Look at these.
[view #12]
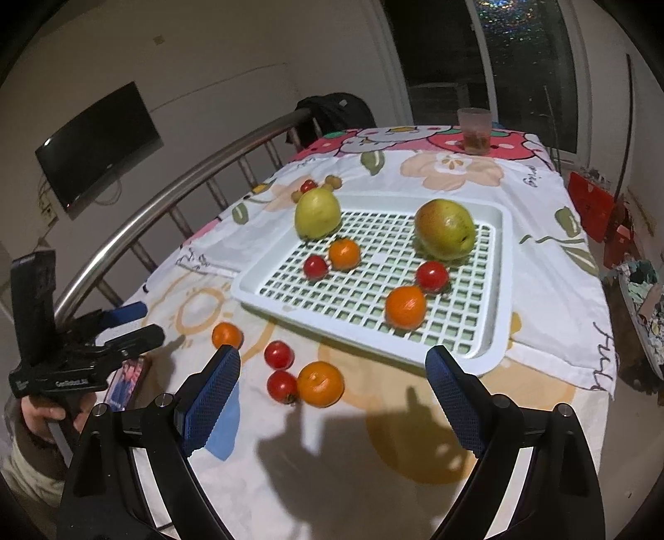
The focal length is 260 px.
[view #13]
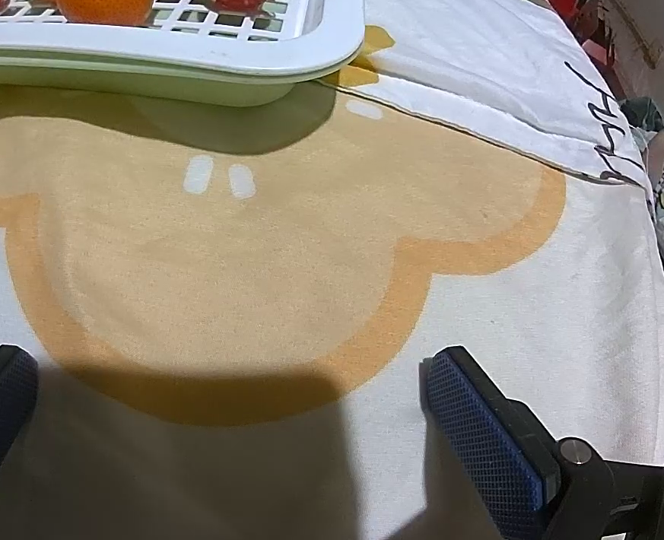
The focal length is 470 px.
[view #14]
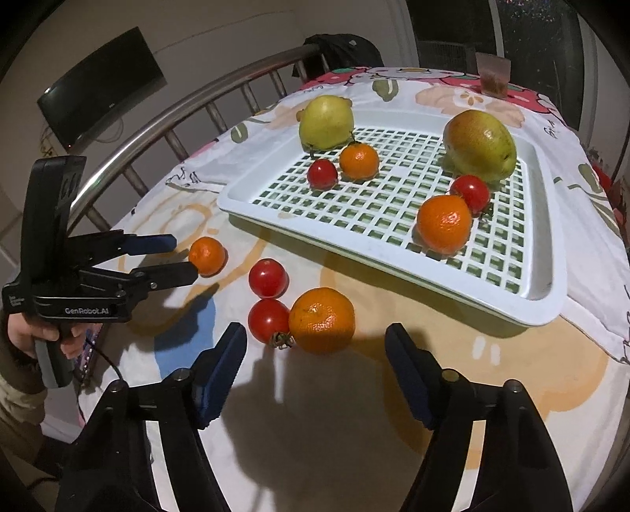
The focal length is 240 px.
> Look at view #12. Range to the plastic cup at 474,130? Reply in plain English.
Maybe 448 millimetres.
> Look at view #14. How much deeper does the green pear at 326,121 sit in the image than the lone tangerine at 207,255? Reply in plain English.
Approximately 37 millimetres.
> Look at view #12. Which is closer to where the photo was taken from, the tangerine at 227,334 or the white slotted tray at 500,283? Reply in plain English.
The white slotted tray.
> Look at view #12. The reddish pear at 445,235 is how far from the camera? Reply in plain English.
Maybe 235 millimetres.
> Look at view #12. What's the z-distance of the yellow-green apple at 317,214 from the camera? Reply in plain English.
340 millimetres, roughly.
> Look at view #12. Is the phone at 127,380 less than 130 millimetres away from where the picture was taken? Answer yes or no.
no
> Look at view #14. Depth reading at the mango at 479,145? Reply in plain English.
Somewhere near 144 millimetres.
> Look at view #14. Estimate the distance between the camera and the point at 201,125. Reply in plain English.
The camera is 1363 millimetres from the point at 201,125.
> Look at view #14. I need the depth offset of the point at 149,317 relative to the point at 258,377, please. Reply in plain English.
Around 62 millimetres deeper.
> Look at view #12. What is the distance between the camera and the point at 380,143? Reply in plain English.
Looks like 689 millimetres.
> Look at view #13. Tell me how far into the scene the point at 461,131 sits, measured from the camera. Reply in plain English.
172 millimetres, roughly.
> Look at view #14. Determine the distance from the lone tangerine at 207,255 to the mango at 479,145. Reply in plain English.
Just about 255 millimetres.
